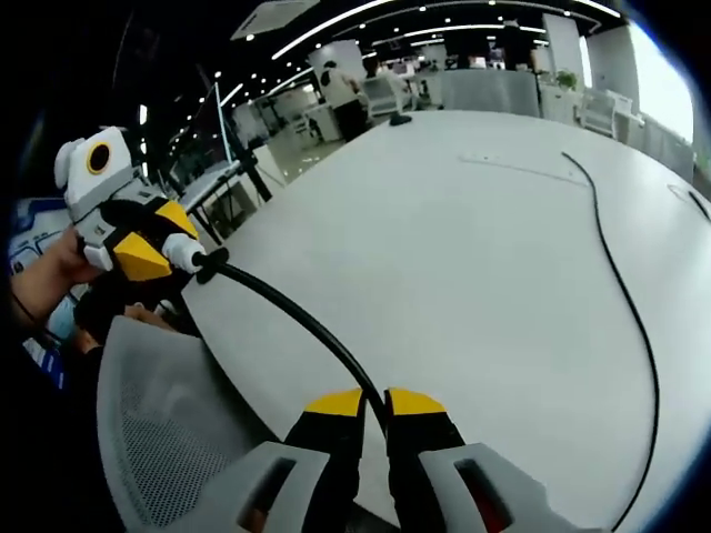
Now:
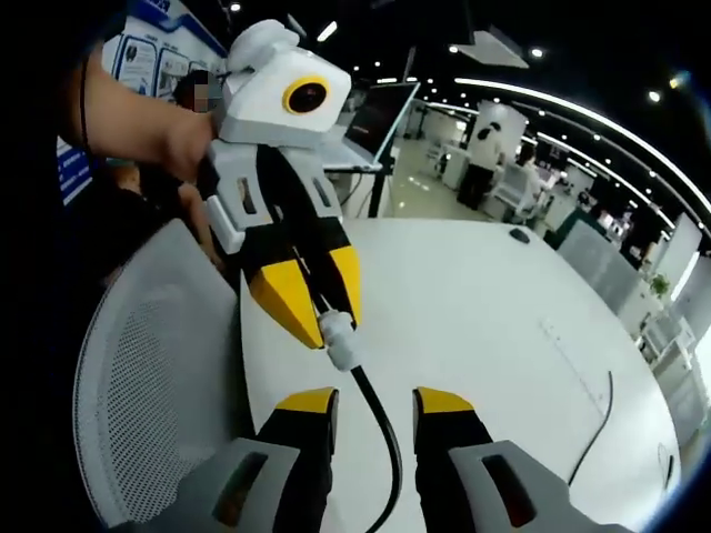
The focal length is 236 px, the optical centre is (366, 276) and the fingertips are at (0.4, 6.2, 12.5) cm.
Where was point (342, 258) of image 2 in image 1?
[166, 210]
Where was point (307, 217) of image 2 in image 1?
[138, 211]
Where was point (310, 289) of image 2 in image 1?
[148, 240]
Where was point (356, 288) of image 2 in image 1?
[186, 219]
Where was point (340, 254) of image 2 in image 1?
[163, 209]
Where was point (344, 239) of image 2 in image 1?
[166, 201]
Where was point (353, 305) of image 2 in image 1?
[188, 229]
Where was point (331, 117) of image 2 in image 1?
[122, 153]
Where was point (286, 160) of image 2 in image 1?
[117, 199]
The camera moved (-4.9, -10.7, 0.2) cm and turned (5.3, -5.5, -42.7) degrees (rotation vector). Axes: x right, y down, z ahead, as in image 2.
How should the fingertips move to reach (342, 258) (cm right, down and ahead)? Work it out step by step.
In image 1: (166, 210)
Lens distortion: too large to triangulate
Estimated depth: about 14.0 cm
Right of the camera = (x - centre x) * depth / focal length = (342 - 366) * 14.0 / 236 = -1.4 cm
Down from the camera = (y - centre y) * depth / focal length = (258 - 276) * 14.0 / 236 = -1.1 cm
From the fingertips = (right, down, depth) - fingertips = (-1.4, -1.1, 14.0) - (0.4, 6.2, 12.5) = (-1.8, -7.3, 1.5) cm
Would the fingertips close on that exact spot? no
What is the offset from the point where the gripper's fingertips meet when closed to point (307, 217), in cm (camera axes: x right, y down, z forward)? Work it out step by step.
In image 1: (138, 211)
Lens distortion: too large to triangulate
Estimated depth: about 13.9 cm
Right of the camera: about -3.7 cm
Down from the camera: about -3.7 cm
From the fingertips = (right, down, depth) - fingertips = (-3.7, -3.7, 13.9) - (0.4, 6.2, 12.5) = (-4.1, -9.9, 1.4) cm
Would the fingertips close on that exact spot? no
